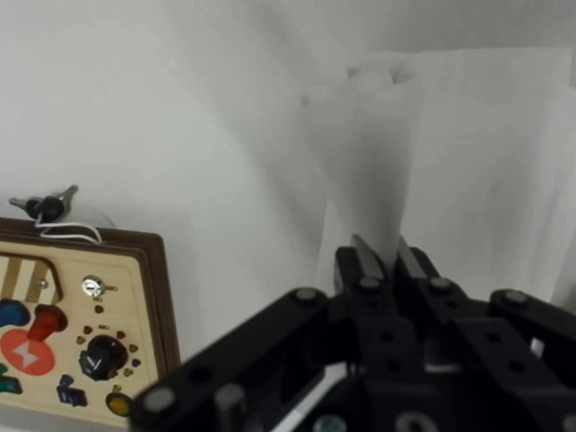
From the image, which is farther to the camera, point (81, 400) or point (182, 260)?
point (81, 400)

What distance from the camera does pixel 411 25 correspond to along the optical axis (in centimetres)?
20.2

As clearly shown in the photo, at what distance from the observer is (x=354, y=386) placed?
9.2cm

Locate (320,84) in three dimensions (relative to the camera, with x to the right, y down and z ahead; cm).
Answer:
(1.6, -6.6, 22.2)

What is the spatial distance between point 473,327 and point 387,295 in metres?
0.027

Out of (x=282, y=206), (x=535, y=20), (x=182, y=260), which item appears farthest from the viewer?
(x=182, y=260)

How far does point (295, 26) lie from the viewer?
0.213m

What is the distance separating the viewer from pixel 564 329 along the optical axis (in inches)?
4.22

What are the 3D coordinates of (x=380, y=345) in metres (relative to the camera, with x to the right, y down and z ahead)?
(0.020, 0.028, 0.094)

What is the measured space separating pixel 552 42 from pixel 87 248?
0.267 m

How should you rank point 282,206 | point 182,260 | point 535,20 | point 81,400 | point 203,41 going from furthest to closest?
point 81,400, point 182,260, point 282,206, point 203,41, point 535,20

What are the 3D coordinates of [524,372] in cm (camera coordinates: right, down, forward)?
(4.7, 3.1, 8.7)

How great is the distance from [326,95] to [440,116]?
57 mm

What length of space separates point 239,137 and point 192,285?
0.111m

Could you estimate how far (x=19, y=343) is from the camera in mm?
311

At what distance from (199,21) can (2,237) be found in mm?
182

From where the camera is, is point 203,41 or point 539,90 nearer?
point 539,90

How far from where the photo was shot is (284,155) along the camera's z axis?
0.242m

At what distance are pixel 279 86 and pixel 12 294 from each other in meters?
0.218

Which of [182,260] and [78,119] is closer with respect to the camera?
[78,119]

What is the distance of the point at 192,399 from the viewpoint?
0.085 m

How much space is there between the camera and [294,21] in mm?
212

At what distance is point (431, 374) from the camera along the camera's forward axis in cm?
9.0
